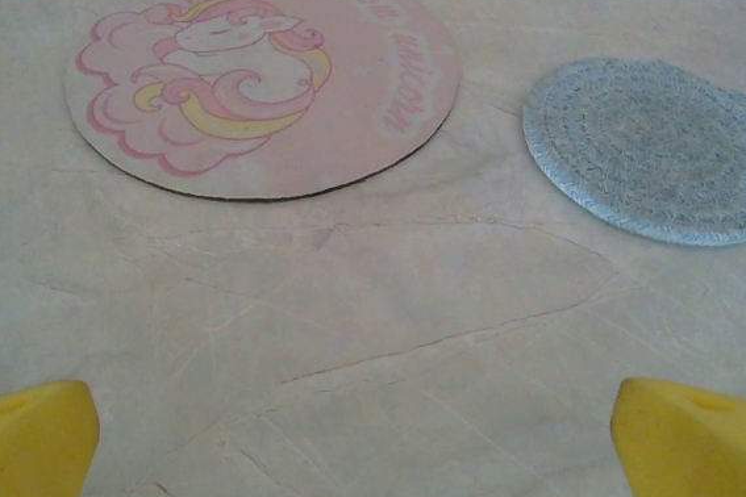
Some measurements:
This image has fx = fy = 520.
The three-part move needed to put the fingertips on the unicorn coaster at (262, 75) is forty millimetres to the left, twenty-six millimetres up and one hundred seventy-two millimetres forward.
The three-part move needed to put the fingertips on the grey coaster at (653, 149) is one hundred twenty-six millimetres to the right, four millimetres up and one hundred thirty-five millimetres forward.
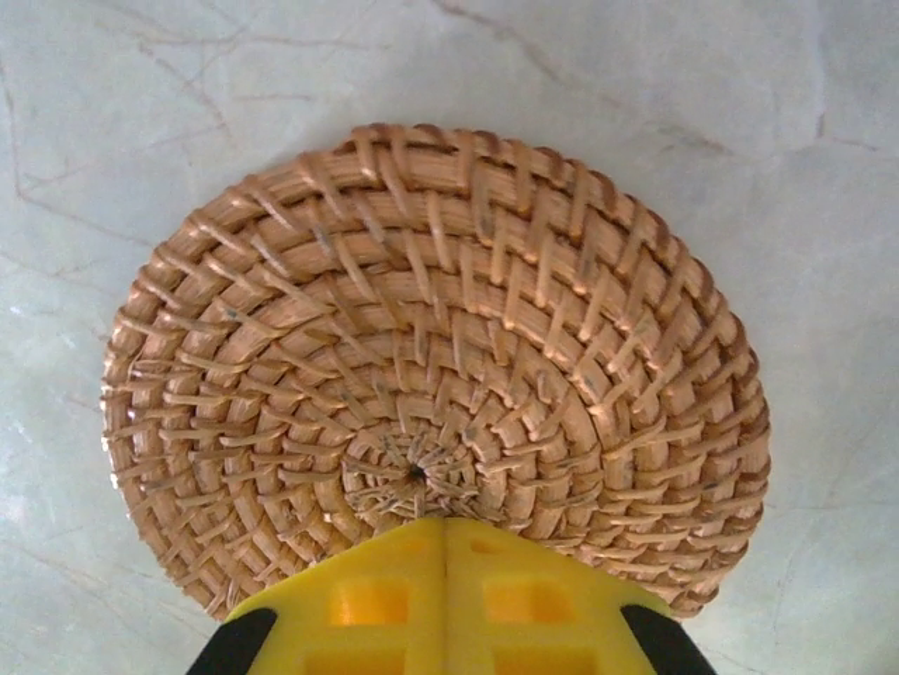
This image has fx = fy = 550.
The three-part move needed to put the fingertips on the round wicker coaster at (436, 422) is two millimetres to the left, twenty-four millimetres up and three millimetres forward.
